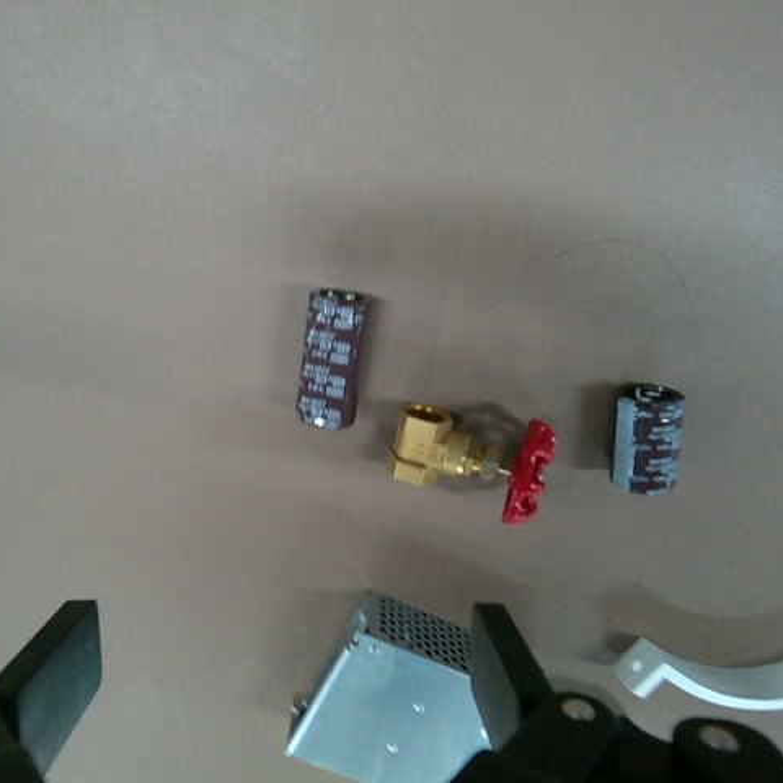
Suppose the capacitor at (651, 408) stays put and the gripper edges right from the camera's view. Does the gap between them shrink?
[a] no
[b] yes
[b] yes
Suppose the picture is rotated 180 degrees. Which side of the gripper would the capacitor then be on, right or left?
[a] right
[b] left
[b] left
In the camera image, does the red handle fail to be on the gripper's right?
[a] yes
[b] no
[b] no
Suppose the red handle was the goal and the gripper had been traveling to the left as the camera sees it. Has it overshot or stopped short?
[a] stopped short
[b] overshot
[b] overshot
